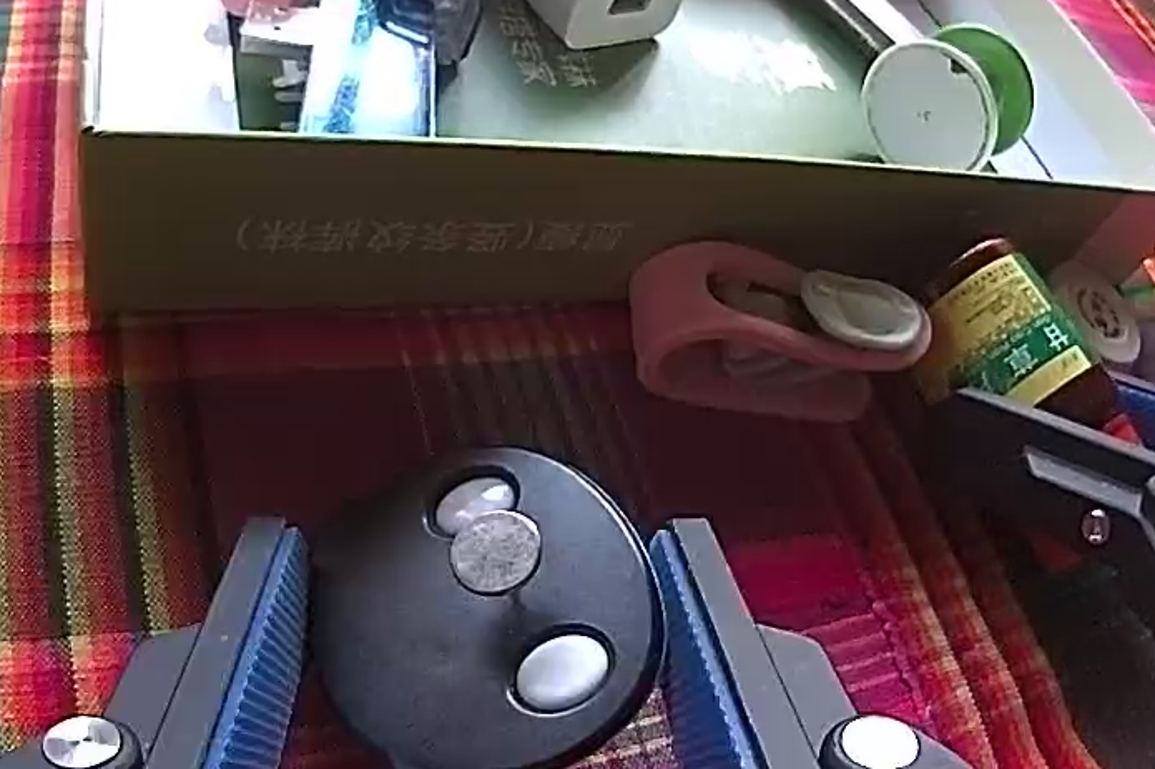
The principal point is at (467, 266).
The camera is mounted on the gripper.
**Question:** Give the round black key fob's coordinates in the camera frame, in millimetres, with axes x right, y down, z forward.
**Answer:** 1, 37, 114

